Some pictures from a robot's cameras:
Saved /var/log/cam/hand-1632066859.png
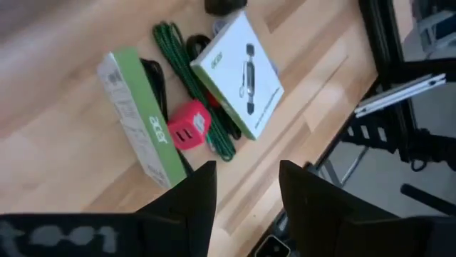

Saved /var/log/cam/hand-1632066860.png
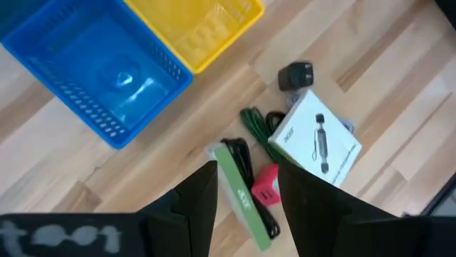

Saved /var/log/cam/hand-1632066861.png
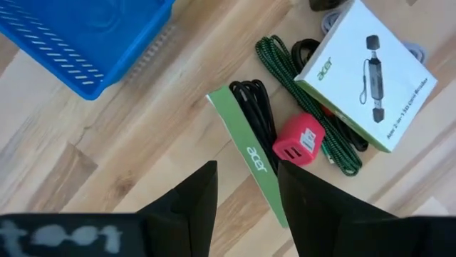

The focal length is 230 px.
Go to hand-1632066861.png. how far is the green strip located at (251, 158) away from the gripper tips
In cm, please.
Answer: 5.7 cm
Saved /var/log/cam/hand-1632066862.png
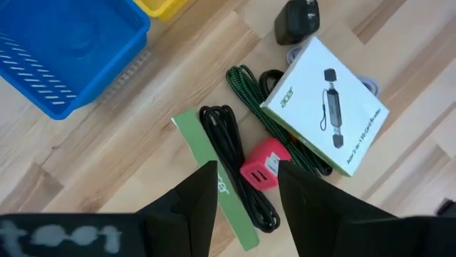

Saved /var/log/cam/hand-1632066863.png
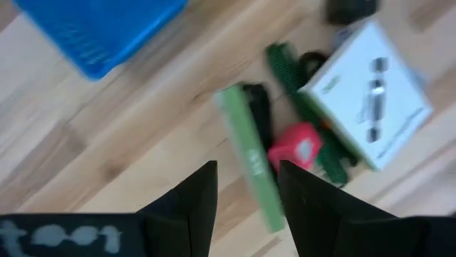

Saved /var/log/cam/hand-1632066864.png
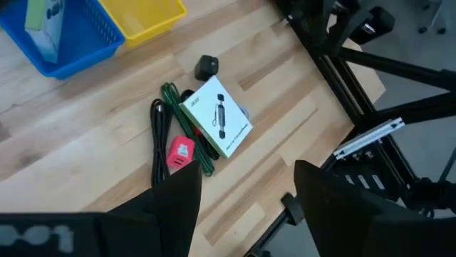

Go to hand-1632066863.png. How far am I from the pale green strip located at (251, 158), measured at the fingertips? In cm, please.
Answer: 5.8 cm
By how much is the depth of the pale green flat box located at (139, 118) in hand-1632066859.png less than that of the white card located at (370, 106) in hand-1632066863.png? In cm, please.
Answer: 5.0 cm
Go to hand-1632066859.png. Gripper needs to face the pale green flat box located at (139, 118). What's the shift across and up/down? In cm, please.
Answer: 7.3 cm to the left, 0.9 cm up
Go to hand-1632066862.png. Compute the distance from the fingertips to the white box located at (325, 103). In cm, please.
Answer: 14.5 cm
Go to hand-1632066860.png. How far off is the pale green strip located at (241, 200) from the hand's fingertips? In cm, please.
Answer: 13.4 cm
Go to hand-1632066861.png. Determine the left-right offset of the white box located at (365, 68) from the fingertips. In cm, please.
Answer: 10.8 cm to the right
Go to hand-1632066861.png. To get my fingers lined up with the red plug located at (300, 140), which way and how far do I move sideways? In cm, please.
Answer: 5.2 cm to the right
